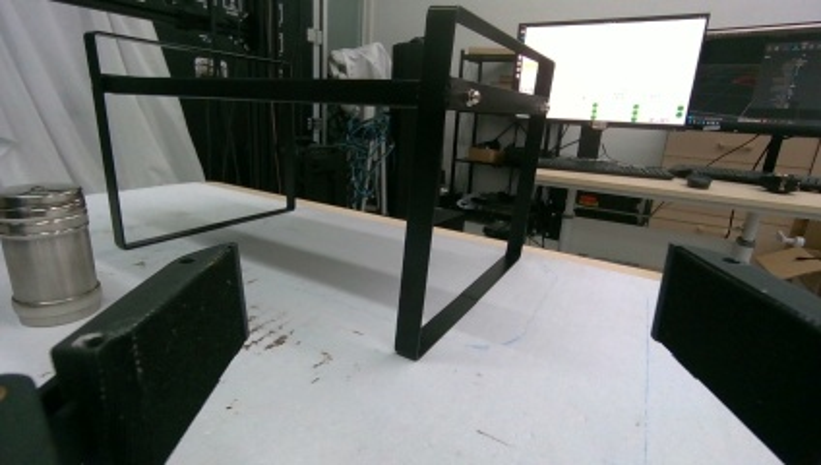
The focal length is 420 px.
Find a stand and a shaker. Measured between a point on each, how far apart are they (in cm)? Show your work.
Stand: at (426, 183), depth ≈ 20.7 cm
Shaker: at (47, 254), depth ≈ 23.9 cm
Difference in the image plane ≈ 21.9 cm
Depth difference = 23.9 − 20.7 = 3.2 cm
Total distance = √(difference in the image plane² + depth difference²) = √(21.9² + 3.2²) = 22.1 cm
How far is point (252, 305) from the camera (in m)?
0.285
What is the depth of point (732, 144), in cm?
196.3
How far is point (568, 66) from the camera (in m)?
1.503
